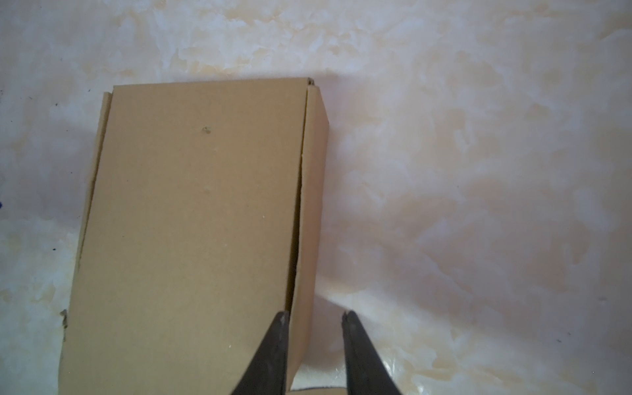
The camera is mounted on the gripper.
For the surface at x=195, y=42 and the surface at x=219, y=161, which is farther from the camera?
=> The surface at x=195, y=42.
Distance of the surface at x=458, y=146 from the lens?
=> 15.0 centimetres.
Determine whether the surface at x=342, y=105 or the surface at x=270, y=176 is closer to the camera.
=> The surface at x=270, y=176.
Estimate the camera's range to the surface at x=262, y=144.
=> 12.7 centimetres.
Camera distance of the surface at x=182, y=362?
=> 12.2 centimetres.
What is the direct line distance between the surface at x=458, y=146 and the surface at x=270, y=176?
=> 12.7 centimetres.
Give me the direct distance from the surface at x=342, y=105 to the surface at x=182, y=362.
=> 18.5 centimetres.
